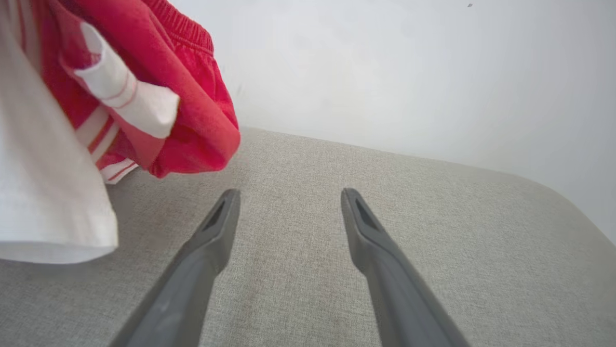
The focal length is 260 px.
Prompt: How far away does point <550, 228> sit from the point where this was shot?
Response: The distance from the camera to point <550, 228> is 28.4 centimeters.

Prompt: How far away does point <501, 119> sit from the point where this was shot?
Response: The distance from the camera to point <501, 119> is 47.7 centimeters.

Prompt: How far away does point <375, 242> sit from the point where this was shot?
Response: The distance from the camera to point <375, 242> is 8.0 centimeters.

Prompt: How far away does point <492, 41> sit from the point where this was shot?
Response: The distance from the camera to point <492, 41> is 41.1 centimeters.

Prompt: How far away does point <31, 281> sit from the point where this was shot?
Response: The distance from the camera to point <31, 281> is 14.9 centimeters.

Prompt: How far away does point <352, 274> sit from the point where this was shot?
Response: The distance from the camera to point <352, 274> is 19.1 centimeters.

